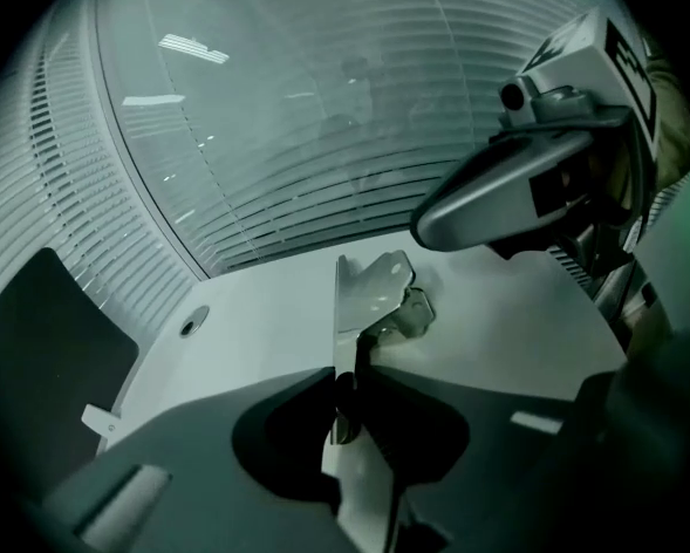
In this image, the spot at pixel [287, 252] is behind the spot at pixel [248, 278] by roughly 8.9 cm.
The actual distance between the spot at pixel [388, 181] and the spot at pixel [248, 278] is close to 27.6 cm.
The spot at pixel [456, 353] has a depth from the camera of 10.4 cm.
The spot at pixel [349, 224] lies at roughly 31.5 cm from the camera.
